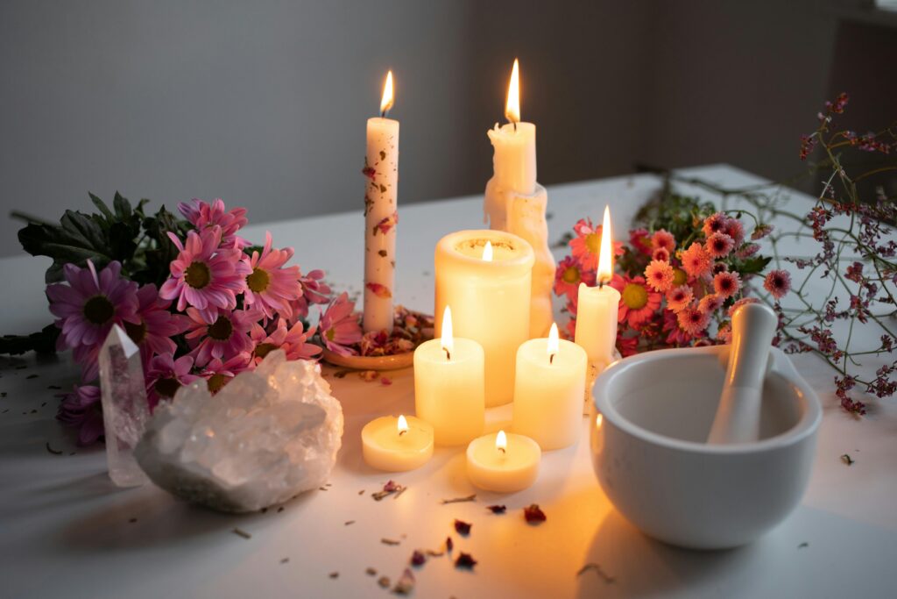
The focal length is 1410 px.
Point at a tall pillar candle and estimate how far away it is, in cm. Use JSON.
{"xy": [521, 200], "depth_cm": 90.3}
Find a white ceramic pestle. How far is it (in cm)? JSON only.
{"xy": [745, 375], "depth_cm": 77.8}
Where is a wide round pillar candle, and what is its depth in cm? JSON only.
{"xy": [488, 298], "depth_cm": 86.8}
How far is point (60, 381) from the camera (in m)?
0.923
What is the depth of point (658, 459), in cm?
71.5
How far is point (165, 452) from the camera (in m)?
0.753
